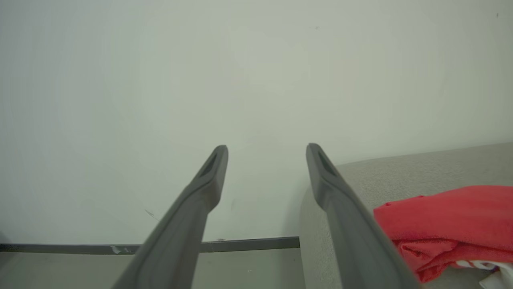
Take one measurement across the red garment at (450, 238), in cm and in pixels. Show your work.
Actual size: about 6.3 cm
Opposite edges: (441, 193), (456, 266)
Size in the image = sqrt((456 - 441)^2 + (266 - 193)^2) = 75 px
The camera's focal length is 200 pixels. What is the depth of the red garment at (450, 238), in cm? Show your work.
Distance from the camera = focal length * actual size / size in the image = 200 * 6.3 / 75 = 16.8 cm
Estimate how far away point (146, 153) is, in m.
0.47
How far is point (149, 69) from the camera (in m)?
0.38
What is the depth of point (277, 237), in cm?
59.1
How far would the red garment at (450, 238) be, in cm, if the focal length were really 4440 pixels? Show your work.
Distance from the camera = focal length * actual size / size in the image = 4440 * 6.3 / 75 = 373.0 cm
